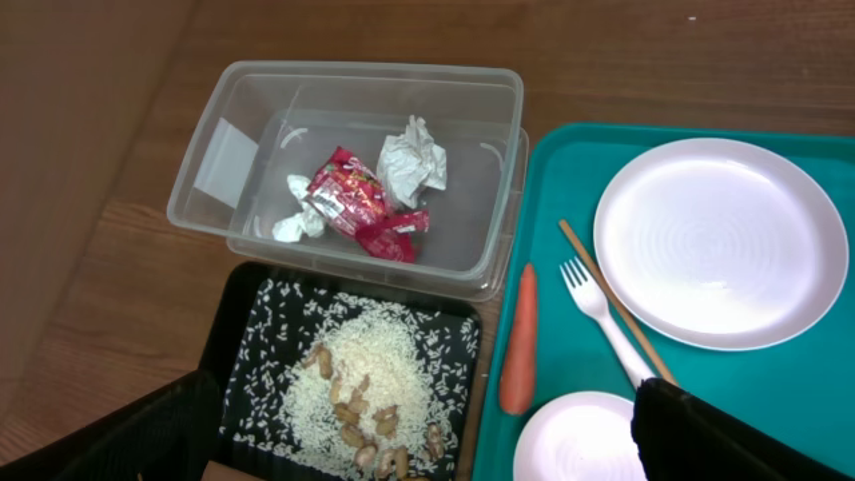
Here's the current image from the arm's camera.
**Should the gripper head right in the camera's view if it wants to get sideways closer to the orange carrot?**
Yes

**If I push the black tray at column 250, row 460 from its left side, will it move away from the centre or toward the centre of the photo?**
Toward the centre

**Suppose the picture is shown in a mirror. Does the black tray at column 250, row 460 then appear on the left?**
No

